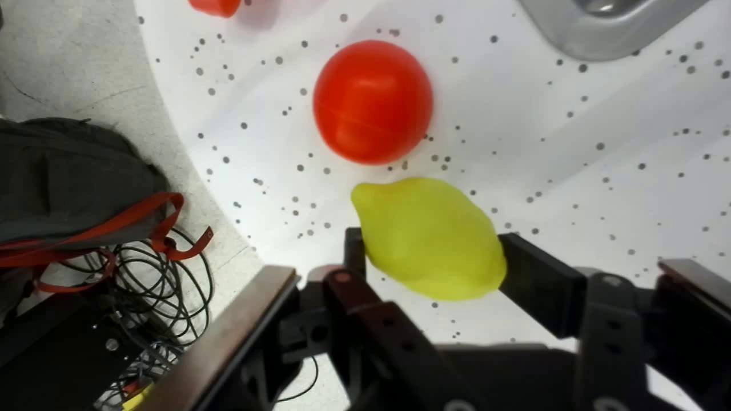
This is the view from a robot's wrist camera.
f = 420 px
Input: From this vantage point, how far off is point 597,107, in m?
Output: 0.169 m
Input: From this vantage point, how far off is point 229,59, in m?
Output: 0.181 m
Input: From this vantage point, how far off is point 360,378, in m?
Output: 0.097 m
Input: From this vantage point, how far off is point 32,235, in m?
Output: 0.582 m
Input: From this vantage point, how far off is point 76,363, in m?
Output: 0.788 m
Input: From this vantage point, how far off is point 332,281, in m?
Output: 0.116 m
